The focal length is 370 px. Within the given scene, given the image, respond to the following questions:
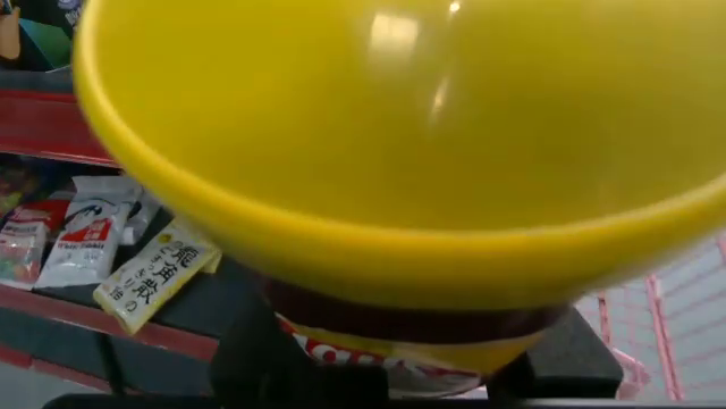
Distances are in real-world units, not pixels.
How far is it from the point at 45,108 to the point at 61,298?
1.796 ft

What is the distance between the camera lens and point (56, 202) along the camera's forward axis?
2.340 feet

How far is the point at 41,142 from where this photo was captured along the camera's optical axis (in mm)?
232

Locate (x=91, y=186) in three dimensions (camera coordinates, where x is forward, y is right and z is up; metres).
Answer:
(0.715, -0.513, 0.035)

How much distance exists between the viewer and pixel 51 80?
209 mm

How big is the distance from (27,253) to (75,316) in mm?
152

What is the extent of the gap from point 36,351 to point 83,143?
43.69 inches

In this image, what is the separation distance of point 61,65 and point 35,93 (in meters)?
0.02

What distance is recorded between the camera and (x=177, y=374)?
35.89 inches

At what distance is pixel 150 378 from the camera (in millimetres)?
914

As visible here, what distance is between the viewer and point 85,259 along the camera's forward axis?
0.63 meters

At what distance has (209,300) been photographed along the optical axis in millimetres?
584

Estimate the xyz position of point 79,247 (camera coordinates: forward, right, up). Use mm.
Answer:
(643, -481, -72)

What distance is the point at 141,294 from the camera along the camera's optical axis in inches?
22.64

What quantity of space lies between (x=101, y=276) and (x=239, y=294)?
9.62 inches

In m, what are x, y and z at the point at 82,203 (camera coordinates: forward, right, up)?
(0.693, -0.515, 0.003)

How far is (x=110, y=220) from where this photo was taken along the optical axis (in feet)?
2.17

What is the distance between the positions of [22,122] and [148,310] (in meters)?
0.41
